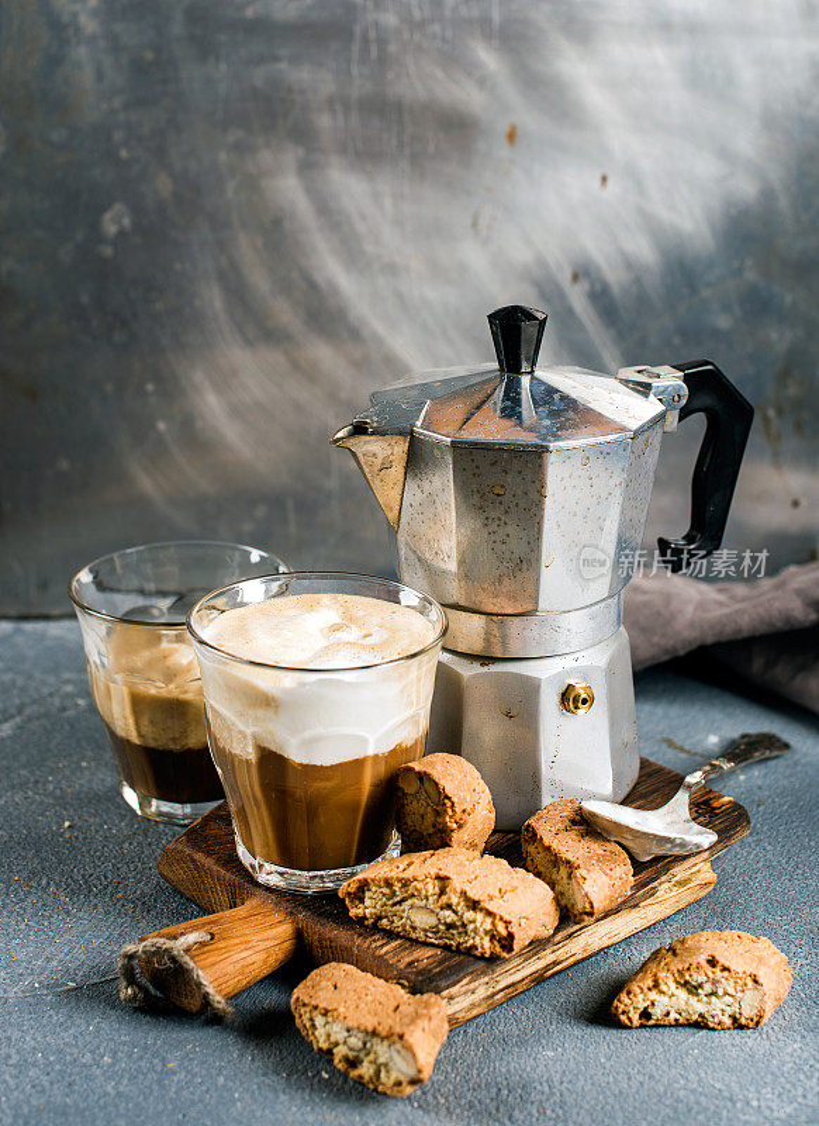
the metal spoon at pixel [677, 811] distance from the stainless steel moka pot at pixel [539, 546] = 4.0in
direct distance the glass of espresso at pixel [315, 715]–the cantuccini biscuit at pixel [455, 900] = 2.6in
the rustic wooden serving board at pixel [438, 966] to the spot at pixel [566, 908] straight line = 1.9in
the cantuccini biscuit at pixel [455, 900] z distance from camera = 18.7in
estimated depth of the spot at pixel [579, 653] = 21.2in
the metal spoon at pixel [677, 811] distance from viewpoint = 21.4in
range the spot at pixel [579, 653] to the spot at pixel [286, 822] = 4.3in
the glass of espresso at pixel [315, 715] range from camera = 19.0in
